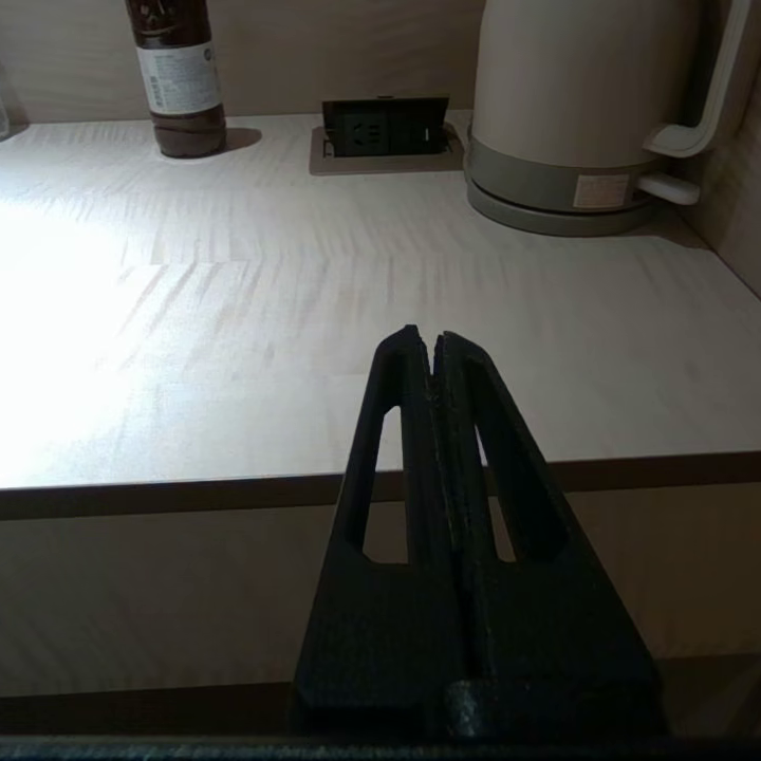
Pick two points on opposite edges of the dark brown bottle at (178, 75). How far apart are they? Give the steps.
Physical size ~ 5.9 cm
Edges: (144, 81), (215, 69)
Apparent size = sqrt((215 - 144)**2 + (81 - 69)**2) = 72 px
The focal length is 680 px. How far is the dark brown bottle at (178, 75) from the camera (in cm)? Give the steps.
Distance from the camera = focal length * physical size / apparent size = 680 * 5.9 / 72 = 55.7 cm
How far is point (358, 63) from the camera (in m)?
0.678
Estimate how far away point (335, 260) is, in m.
0.443
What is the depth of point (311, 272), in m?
0.430
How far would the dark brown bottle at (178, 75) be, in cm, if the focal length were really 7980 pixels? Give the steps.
Distance from the camera = focal length * physical size / apparent size = 7980 * 5.9 / 72 = 653.9 cm
